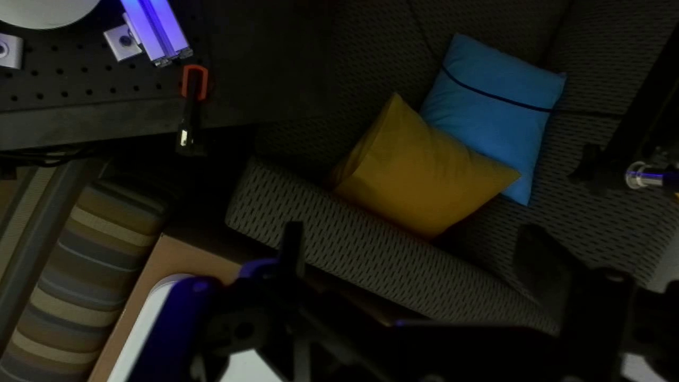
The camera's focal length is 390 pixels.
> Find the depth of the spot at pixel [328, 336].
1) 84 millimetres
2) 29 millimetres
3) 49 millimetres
1
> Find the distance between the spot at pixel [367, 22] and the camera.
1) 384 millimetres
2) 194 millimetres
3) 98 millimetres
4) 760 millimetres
4
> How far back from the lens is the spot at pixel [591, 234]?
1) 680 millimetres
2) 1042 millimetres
1
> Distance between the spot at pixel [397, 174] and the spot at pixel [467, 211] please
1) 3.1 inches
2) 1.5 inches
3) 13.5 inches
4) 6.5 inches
4
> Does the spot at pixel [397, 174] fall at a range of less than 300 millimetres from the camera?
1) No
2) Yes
1
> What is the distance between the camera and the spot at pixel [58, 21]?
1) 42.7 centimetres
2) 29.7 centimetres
1
